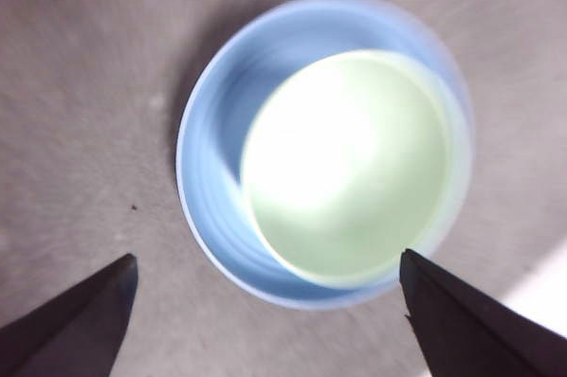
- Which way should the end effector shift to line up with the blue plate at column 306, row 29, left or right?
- Right
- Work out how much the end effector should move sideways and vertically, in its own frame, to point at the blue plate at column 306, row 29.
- Right: 0.02 metres, then up: 0.05 metres
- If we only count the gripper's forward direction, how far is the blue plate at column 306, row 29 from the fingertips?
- Around 0.19 metres
